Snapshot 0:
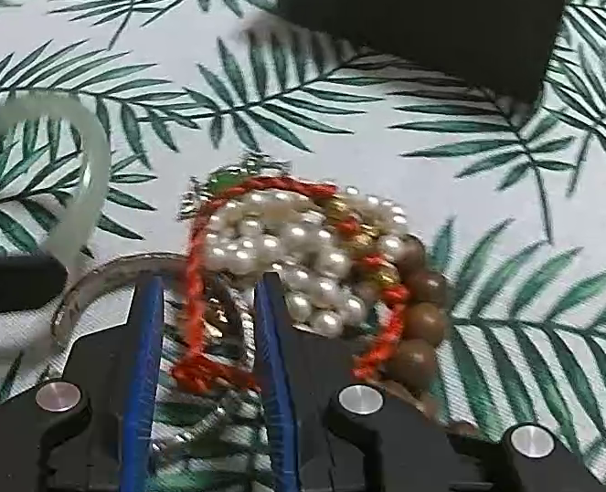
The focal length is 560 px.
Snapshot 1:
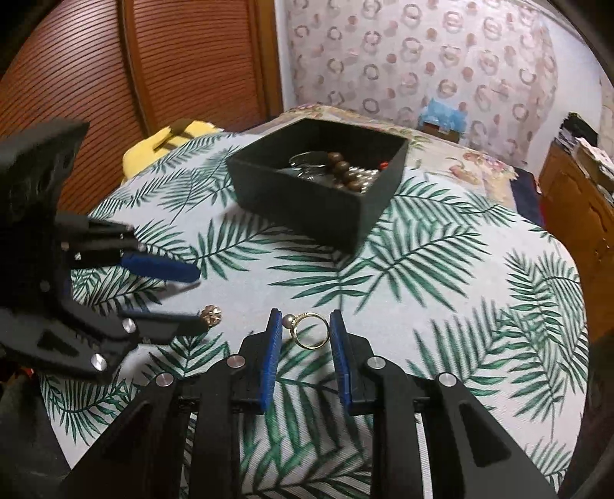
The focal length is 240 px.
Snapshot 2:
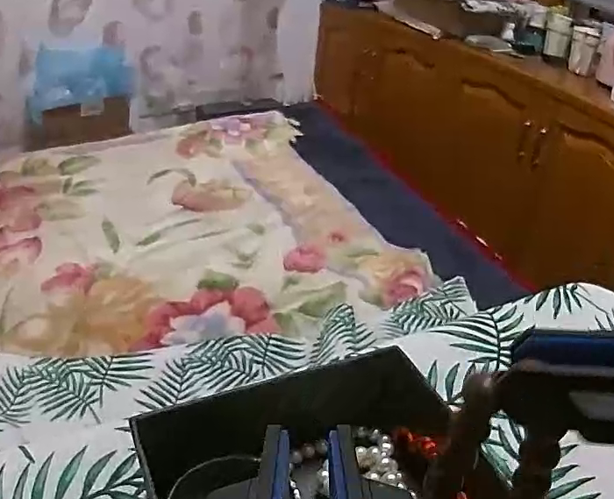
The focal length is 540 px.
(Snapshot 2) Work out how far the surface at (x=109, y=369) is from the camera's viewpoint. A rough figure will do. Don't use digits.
Sixty-three centimetres.
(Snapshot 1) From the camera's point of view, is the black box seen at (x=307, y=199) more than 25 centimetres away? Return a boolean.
False
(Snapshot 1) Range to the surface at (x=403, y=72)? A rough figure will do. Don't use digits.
One hundred thirty-one centimetres.
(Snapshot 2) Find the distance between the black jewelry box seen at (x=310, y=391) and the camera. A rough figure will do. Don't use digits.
Twenty-three centimetres.
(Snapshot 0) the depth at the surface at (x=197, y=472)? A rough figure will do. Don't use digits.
Fourteen centimetres.
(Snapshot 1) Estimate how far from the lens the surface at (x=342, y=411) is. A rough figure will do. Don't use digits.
Eleven centimetres.
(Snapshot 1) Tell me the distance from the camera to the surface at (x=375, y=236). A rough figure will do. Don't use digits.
Nineteen centimetres.
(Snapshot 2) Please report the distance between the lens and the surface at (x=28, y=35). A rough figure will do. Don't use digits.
One hundred sixty centimetres.
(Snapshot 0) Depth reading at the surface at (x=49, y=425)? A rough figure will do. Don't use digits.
Seven centimetres.
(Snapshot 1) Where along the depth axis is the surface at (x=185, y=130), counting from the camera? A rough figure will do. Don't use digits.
Sixty-one centimetres.
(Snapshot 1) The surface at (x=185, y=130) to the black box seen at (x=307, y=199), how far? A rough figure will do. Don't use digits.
Seventy centimetres.
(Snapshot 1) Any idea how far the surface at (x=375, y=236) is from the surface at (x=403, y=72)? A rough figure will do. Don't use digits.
One hundred ninety-six centimetres.
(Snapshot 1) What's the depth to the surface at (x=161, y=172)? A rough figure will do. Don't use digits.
Thirty-two centimetres.
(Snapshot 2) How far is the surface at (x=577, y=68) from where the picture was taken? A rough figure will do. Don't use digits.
One hundred forty-seven centimetres.
